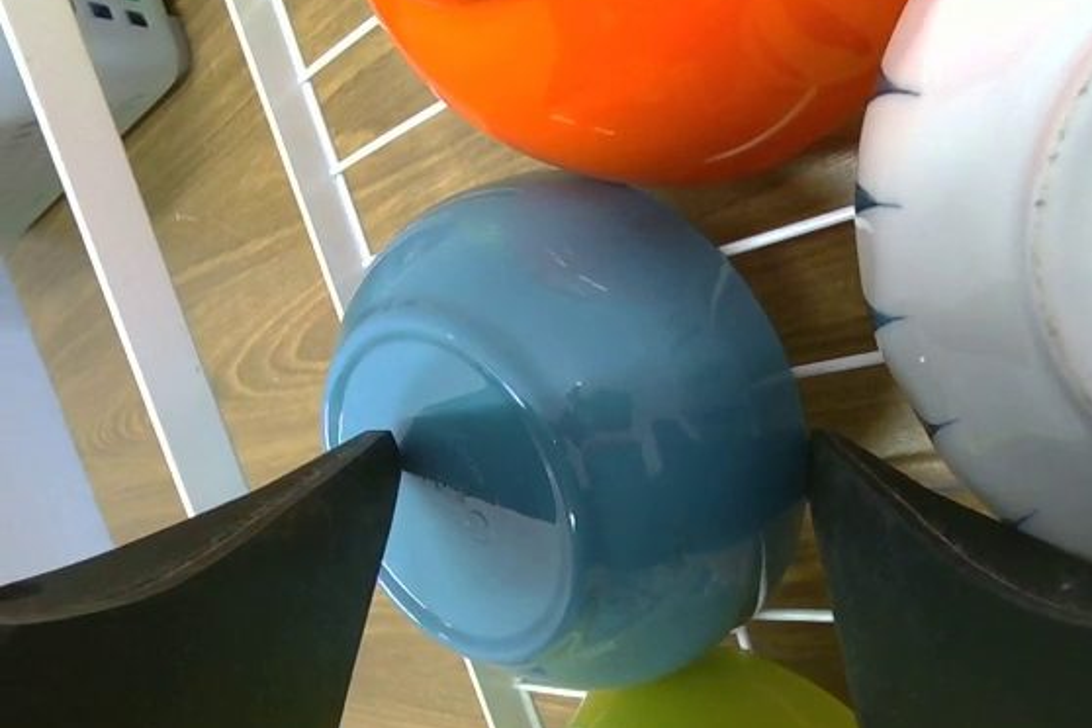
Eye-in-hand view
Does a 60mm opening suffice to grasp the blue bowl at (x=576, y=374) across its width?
no
